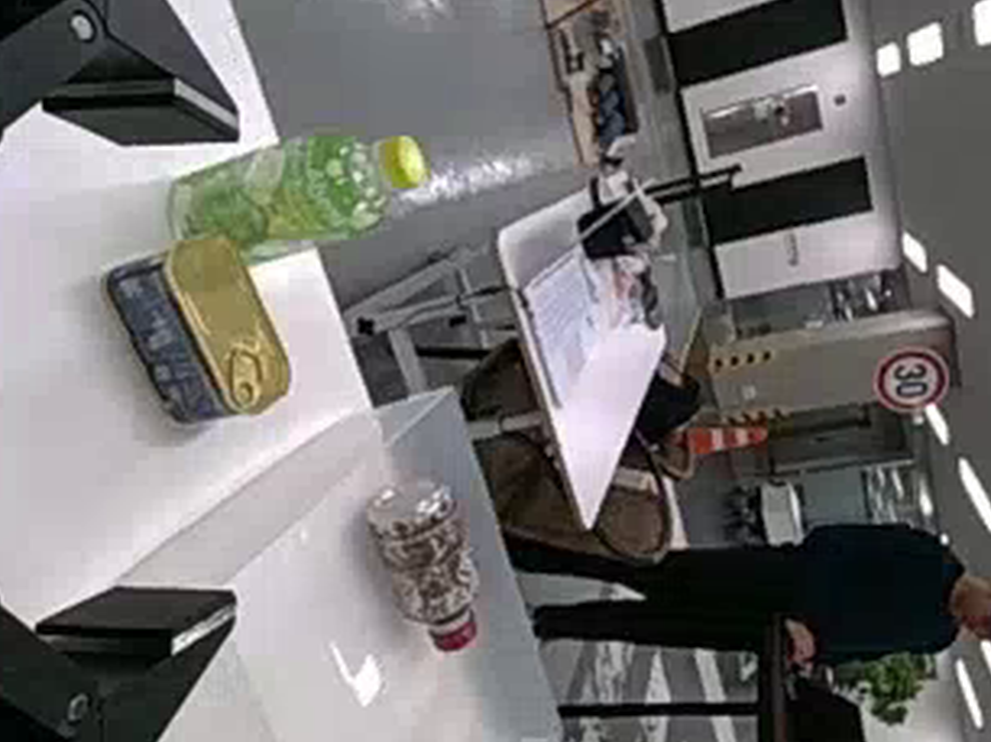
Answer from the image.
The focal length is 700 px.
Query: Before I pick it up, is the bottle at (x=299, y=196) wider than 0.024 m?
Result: Yes.
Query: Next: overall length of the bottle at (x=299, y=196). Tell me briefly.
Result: Approximately 0.157 m.
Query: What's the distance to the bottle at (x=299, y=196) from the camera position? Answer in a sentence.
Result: The depth is 0.386 m.
